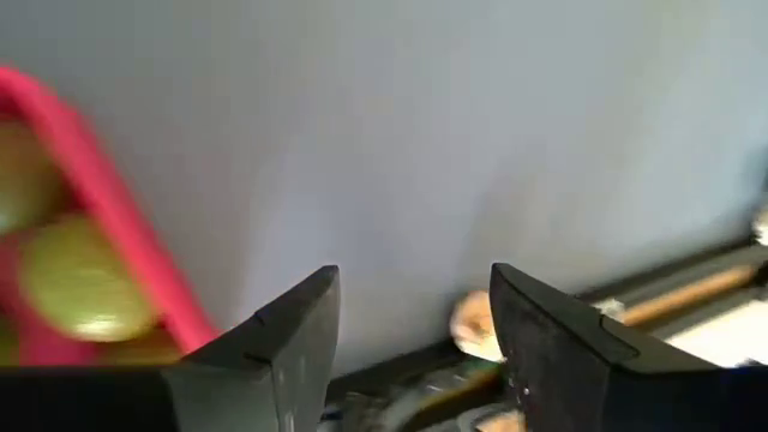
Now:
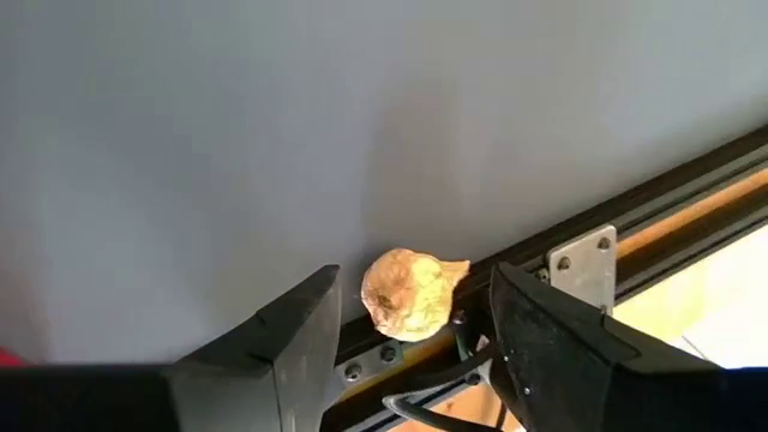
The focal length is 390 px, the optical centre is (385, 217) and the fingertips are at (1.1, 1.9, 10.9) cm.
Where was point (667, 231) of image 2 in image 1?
[659, 312]
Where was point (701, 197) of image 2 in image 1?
[683, 287]
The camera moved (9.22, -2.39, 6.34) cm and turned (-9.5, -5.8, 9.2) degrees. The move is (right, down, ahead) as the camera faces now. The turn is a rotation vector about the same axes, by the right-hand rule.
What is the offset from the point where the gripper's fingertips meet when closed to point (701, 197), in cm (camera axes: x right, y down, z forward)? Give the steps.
Match in image 1: (683, 287)
Lens distortion: small
Corrected for the turn = (683, 287) rotated by (9.5, 5.8, -9.2) degrees = (752, 169)
Parallax in x = 752 − 701 = 51 px
Pixels from centre = 752 − 385 = 367 px
Depth = (focal length × move right − pixels from centre × move ahead) ÷ parallax = (390 × 9.22 − 367 × 6.34) ÷ 51 = (3595.8 − 2326.78) ÷ 51 = 1269.02 ÷ 51 = 24.9 cm
Right of the camera ≈ 20.5 cm
Down from the camera ≈ -1.3 cm
Offset = (right, down, depth) − fingertips = (20.5, -1.3, 24.9) − (1.1, 1.9, 10.9) = (19.4, -3.2, 14.0) cm
Between the fingers? no
